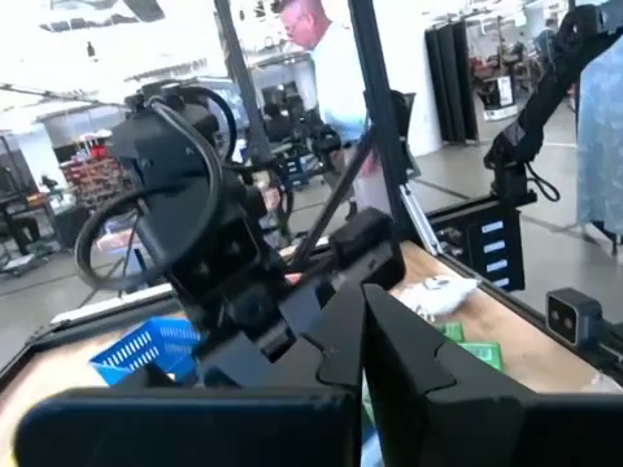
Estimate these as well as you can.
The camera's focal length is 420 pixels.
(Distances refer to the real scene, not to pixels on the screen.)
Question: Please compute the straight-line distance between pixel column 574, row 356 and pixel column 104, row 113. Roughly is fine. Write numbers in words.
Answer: Five hundred thirteen centimetres

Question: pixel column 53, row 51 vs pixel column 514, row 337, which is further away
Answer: Pixel column 53, row 51

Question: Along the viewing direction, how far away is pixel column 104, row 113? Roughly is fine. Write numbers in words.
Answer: Four hundred sixty-four centimetres

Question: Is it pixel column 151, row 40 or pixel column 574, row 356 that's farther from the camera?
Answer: Pixel column 151, row 40

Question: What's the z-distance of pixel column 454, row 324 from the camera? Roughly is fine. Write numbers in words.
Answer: Forty-eight centimetres

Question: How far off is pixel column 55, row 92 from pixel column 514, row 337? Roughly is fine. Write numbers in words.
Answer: Five hundred twenty-one centimetres

